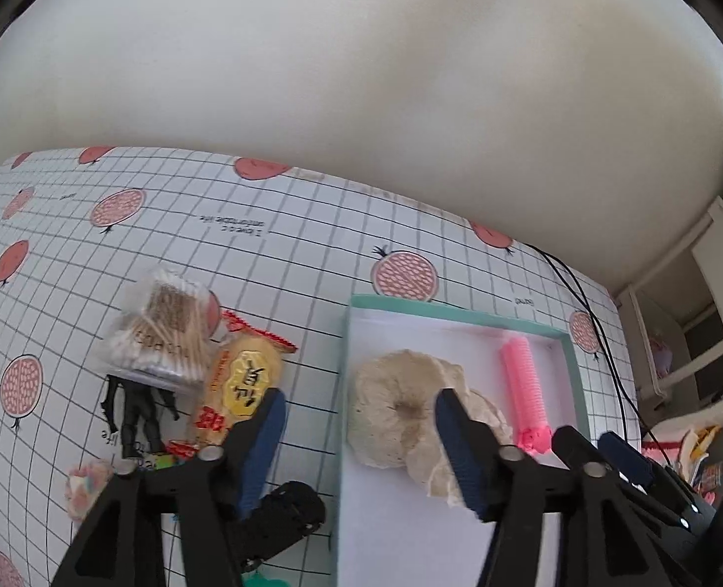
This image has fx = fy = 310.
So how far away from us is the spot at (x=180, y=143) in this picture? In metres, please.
I'd say 0.364 metres.
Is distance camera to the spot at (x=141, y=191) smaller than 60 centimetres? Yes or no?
Yes
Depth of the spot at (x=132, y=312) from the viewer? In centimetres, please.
It's about 14.3 centimetres away.
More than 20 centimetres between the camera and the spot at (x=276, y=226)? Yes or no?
Yes
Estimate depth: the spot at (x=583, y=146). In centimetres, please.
The spot at (x=583, y=146) sits about 28.4 centimetres away.
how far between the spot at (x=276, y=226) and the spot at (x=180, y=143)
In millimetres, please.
Approximately 273 millimetres.
